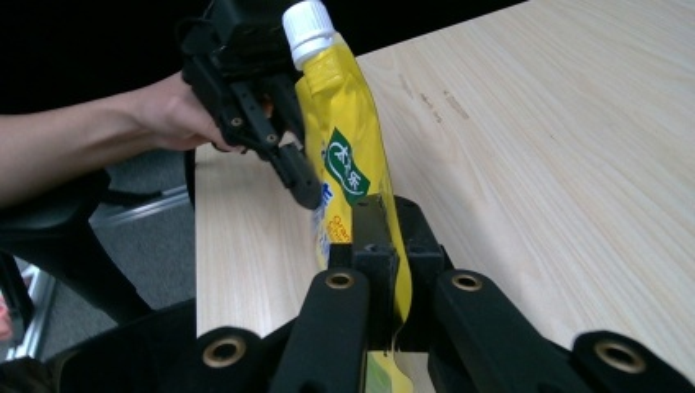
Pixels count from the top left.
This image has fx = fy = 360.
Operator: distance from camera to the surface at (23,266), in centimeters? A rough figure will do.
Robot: Looks like 118 cm.
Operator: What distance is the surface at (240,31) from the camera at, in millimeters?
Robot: The camera is 211 mm from the surface at (240,31).
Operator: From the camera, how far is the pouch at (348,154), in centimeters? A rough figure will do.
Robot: The depth is 13 cm.
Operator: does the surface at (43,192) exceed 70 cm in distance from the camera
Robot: No
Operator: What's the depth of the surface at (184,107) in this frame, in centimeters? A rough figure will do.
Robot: 26 cm, roughly.
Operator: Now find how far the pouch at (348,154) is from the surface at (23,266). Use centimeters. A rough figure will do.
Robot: Approximately 153 cm.
